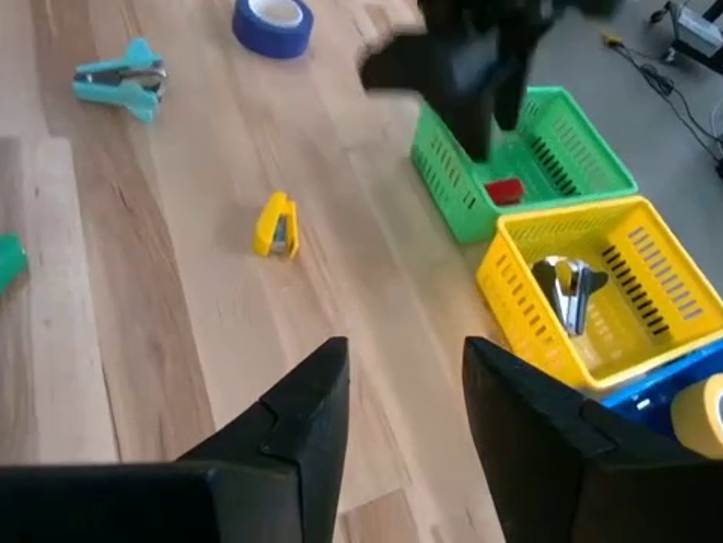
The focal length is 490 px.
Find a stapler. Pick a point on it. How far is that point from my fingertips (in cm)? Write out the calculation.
Where the fingertips would meet: at (413, 354), depth ≈ 10.9 cm
Stapler: at (121, 82), depth ≈ 30.6 cm
Ahead = object depth − fingertip depth = 30.6 − 10.9 = 19.7 cm
Right of the fingertips ≈ -16.6 cm
Down from the fingertips ≈ -13.8 cm
Distance = √(ahead² + right² + down²) = √(19.7² + (-16.6)² + (-13.8)²) = 29.2 cm
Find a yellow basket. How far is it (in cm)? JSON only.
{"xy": [660, 314], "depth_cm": 35.8}
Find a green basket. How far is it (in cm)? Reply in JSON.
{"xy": [556, 153], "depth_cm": 41.6}
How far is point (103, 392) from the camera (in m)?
0.225
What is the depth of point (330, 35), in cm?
43.6
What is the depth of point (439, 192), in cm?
35.7
